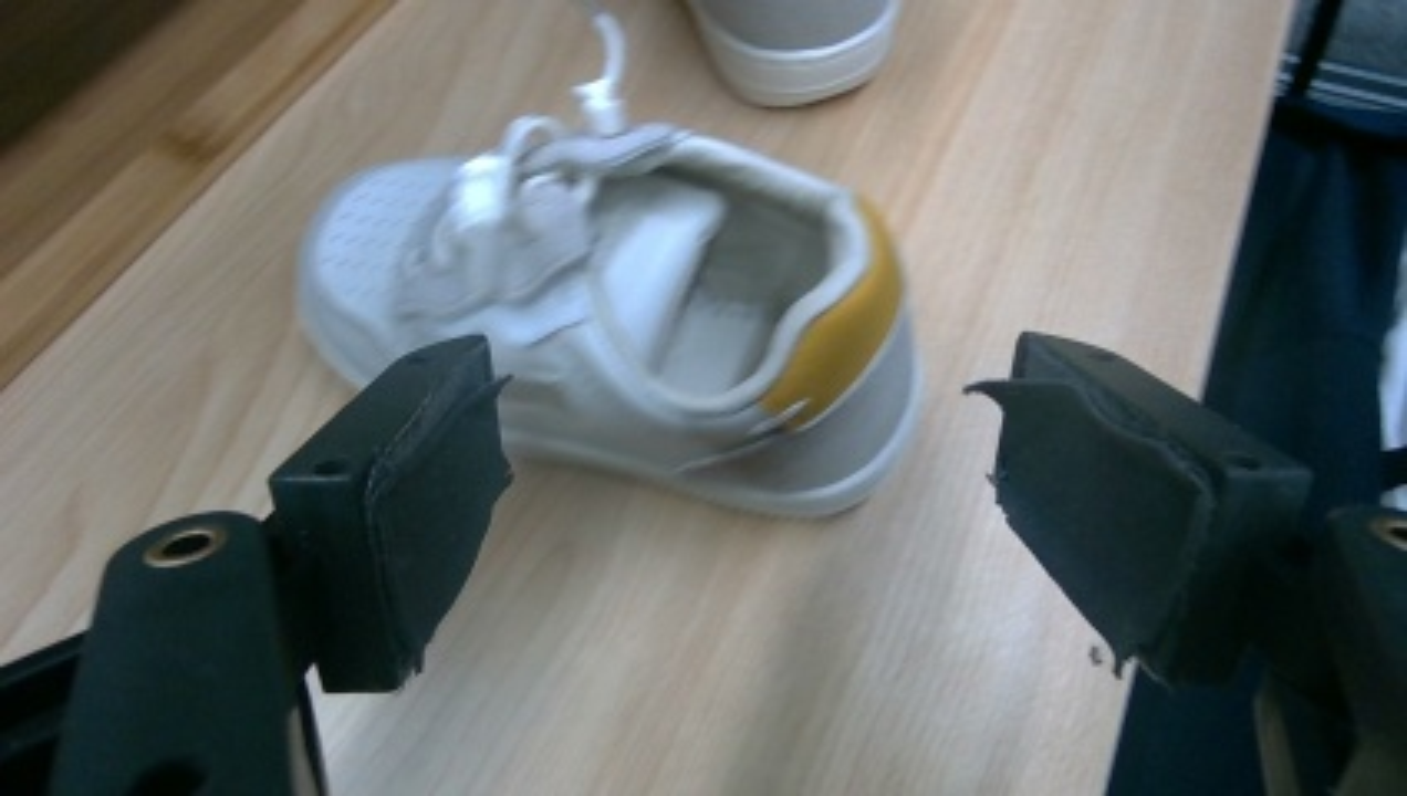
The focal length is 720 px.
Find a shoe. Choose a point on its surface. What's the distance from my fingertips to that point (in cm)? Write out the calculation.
Where the fingertips would meet: pixel (765, 446), depth ≈ 11.4 cm
Shoe: pixel (798, 51), depth ≈ 21.2 cm
Ahead = object depth - fingertip depth = 21.2 - 11.4 = 9.8 cm
Right of the fingertips ≈ 1.8 cm
Down from the fingertips ≈ -11.0 cm
Straight-line distance = √(ahead² + right² + down²) = √(9.8² + 1.8² + (-11.0)²) = 14.8 cm
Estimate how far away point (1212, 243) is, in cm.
20.0
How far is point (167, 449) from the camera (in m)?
0.200
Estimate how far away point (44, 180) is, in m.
0.246
